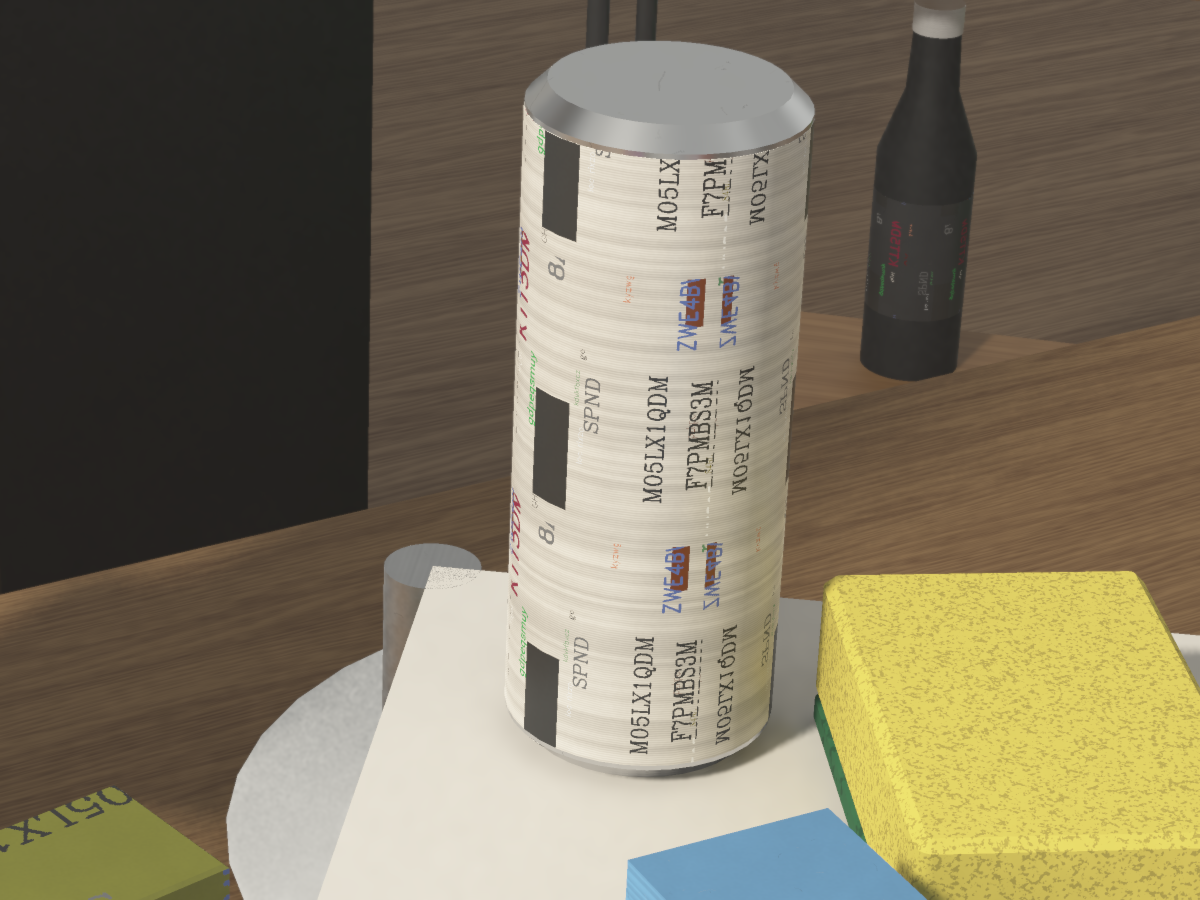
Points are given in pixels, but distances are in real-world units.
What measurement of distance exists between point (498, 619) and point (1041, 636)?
12.3 cm

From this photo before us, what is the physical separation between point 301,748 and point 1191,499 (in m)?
0.38

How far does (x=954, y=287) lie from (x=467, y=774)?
1402 millimetres

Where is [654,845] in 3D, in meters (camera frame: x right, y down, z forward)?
(0.010, 0.074, 0.626)

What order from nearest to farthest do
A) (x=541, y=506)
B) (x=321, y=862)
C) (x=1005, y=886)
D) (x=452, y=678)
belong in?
(x=1005, y=886) < (x=541, y=506) < (x=452, y=678) < (x=321, y=862)

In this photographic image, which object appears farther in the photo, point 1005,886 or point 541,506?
point 541,506

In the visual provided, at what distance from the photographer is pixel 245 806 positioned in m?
0.96

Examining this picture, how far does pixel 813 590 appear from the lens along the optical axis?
113.5cm

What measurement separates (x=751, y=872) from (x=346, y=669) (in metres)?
0.49

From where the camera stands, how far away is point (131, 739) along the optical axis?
1030 mm

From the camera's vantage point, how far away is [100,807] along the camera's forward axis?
0.62 meters

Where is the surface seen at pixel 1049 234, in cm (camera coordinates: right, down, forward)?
(51.2, -24.5, 381.2)

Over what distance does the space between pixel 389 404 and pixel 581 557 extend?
2.72 meters

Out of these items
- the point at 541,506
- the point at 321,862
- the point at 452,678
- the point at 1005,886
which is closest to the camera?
the point at 1005,886

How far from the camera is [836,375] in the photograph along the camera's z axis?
2.04 metres

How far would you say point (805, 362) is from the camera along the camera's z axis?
6.739 feet

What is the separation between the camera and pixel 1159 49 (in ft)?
14.48

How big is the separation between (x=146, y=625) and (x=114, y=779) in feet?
0.31

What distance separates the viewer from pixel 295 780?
97.8cm

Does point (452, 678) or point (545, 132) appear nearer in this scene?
point (545, 132)

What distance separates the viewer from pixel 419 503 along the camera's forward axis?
46.51 inches

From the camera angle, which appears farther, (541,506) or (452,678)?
(452,678)

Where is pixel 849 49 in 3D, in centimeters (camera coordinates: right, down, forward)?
(32.5, -52.2, 436.2)
